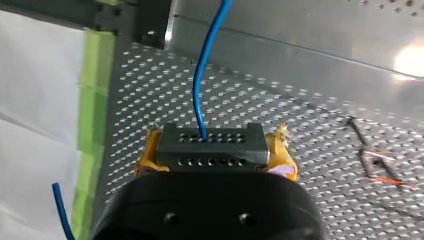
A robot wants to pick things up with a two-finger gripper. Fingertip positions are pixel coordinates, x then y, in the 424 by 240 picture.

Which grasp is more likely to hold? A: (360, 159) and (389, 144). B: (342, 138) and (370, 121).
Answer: B

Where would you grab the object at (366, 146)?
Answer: [[351, 145], [372, 133]]

